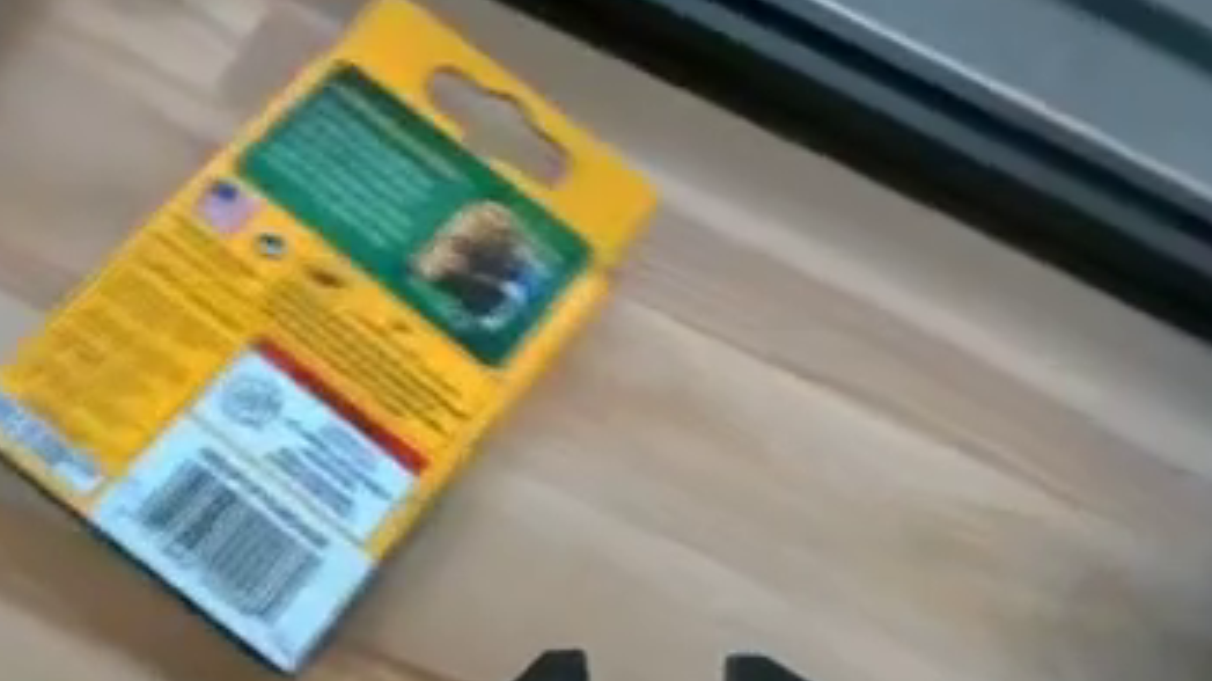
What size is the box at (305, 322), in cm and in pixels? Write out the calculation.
Physical span: about 11.4 cm
Edge pixels: (121, 547), (508, 78)
Apparent span = sqrt((508 - 121)^2 + (547 - 78)^2) = 608 px
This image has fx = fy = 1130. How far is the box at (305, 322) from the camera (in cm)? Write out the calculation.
Depth = focal length * physical span / apparent span = 1130 * 11.4 / 608 = 21.2 cm
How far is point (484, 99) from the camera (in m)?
0.220
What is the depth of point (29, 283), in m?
0.198
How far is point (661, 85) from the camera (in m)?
0.242
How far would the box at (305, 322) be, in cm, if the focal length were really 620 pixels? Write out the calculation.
Depth = focal length * physical span / apparent span = 620 * 11.4 / 608 = 11.6 cm
